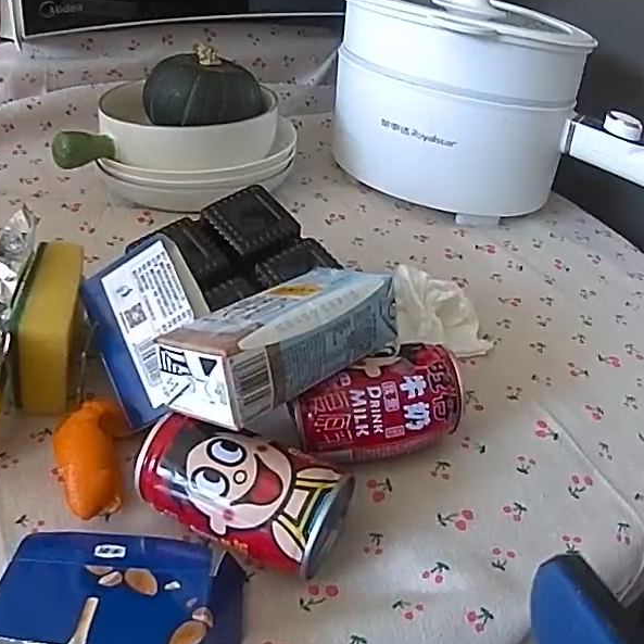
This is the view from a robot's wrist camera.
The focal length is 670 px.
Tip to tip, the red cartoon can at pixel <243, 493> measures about 8.9 centimetres.
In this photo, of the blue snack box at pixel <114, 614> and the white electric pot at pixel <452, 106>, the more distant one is the white electric pot.
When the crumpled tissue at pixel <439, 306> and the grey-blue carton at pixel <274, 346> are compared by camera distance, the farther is the crumpled tissue.
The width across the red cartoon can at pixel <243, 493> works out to 4.8 centimetres.
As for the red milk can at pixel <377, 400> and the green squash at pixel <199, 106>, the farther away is the green squash.
